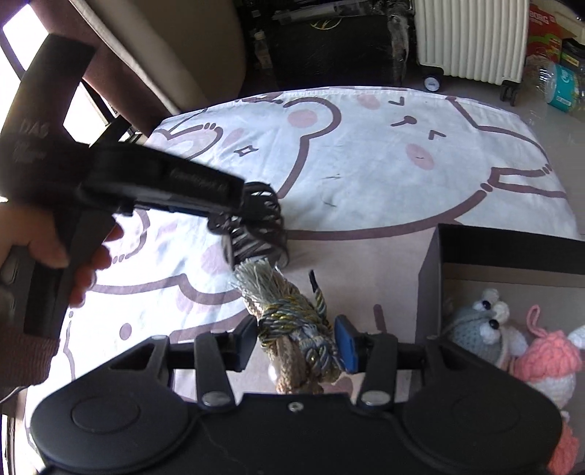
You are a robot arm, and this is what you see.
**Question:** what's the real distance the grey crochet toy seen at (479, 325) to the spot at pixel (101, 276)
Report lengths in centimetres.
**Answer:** Close to 40.1 cm.

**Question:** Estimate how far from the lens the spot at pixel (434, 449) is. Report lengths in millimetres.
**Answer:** The camera is 37 mm from the spot at pixel (434, 449).

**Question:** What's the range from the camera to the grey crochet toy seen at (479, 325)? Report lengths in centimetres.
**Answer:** About 12.4 cm.

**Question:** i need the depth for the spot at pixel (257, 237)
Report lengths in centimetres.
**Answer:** I'd say 19.9 cm.

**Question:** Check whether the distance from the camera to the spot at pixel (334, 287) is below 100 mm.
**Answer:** no

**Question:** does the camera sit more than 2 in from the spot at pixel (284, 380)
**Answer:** yes

